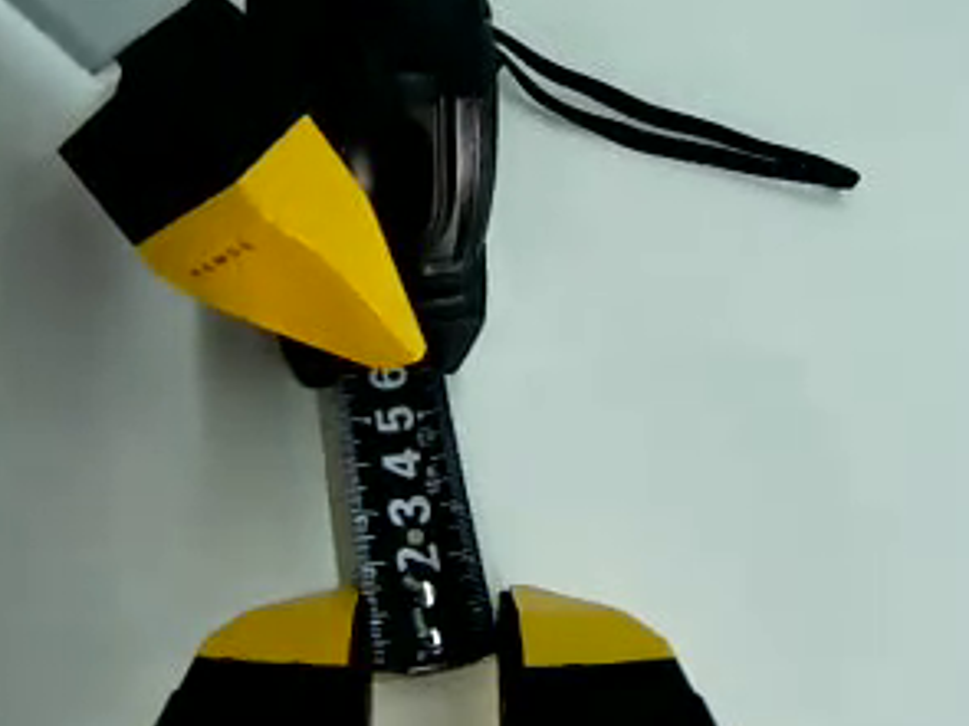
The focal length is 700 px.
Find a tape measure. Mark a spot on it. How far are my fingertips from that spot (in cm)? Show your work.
Where the fingertips would meet: at (462, 588), depth: about 12.5 cm
Tape measure: at (425, 596), depth: about 11.6 cm
Ahead = object depth - fingertip depth = 11.6 - 12.5 = -0.9 cm
Right of the fingertips: about -0.7 cm
Down from the fingertips: about -0.3 cm
Total distance = sqrt(ahead^2 + right^2 + down^2) = sqrt((-0.9)^2 + (-0.7)^2 + (-0.3)^2) = 1.2 cm
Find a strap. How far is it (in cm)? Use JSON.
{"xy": [675, 136], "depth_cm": 20.0}
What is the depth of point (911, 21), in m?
0.281
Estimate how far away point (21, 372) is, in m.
0.146
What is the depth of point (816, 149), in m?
0.211
